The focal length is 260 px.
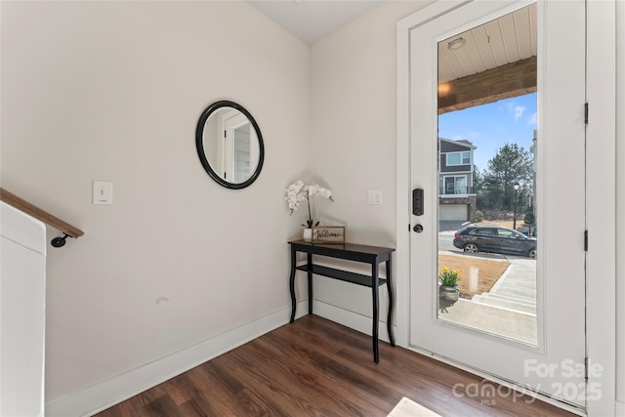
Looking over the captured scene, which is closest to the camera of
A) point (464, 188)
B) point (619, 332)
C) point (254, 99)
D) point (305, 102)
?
point (619, 332)

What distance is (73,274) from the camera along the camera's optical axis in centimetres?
132

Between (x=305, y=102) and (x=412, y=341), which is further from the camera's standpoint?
(x=305, y=102)

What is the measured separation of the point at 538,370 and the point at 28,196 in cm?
272

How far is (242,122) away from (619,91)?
2.14 meters

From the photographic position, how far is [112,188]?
144cm

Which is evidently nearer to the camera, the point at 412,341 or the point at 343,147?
the point at 412,341

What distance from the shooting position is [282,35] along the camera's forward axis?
2348 mm

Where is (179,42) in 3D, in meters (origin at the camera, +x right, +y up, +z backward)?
(-0.86, 1.07, -1.69)

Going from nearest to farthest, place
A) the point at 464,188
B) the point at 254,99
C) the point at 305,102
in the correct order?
the point at 464,188 → the point at 254,99 → the point at 305,102

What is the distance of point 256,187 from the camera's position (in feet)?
7.02

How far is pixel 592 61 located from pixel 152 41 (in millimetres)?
2365

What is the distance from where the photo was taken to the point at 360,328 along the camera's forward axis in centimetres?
219

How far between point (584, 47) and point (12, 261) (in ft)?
7.54

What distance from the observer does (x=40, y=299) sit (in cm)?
58

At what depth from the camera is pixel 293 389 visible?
1.53 m

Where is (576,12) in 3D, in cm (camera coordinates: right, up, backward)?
(133, 99, -133)

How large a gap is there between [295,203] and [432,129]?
1210mm

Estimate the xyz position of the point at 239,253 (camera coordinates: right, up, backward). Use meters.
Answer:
(-0.56, -0.35, -2.03)

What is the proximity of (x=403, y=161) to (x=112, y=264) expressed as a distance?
194cm

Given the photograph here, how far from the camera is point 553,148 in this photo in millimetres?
1392

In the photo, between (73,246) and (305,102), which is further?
(305,102)

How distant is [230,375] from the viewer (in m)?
1.65
